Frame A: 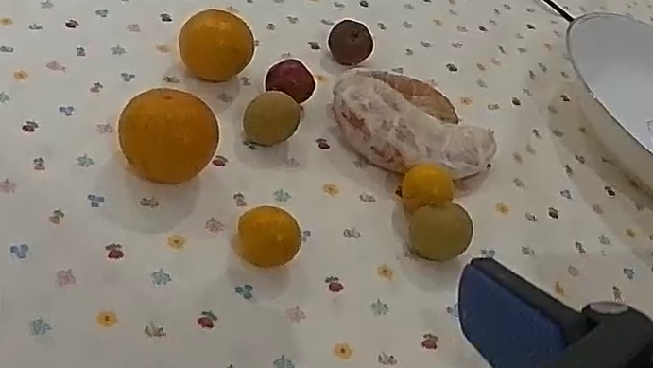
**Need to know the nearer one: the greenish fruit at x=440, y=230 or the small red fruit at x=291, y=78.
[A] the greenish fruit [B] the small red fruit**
A

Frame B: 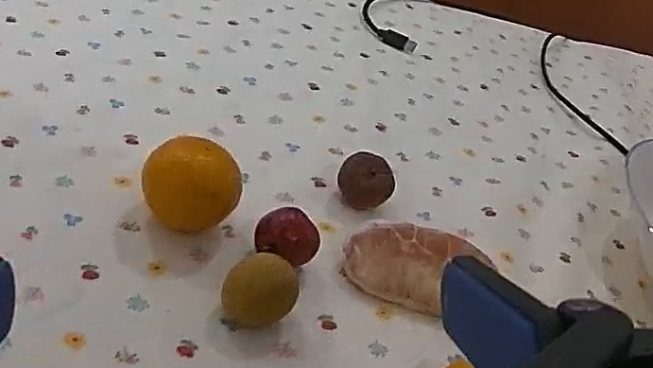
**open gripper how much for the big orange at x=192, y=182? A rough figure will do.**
4 cm

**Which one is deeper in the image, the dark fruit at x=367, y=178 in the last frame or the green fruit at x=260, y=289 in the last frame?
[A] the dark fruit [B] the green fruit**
A

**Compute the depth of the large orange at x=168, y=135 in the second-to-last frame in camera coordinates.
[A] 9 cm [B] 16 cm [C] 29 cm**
C

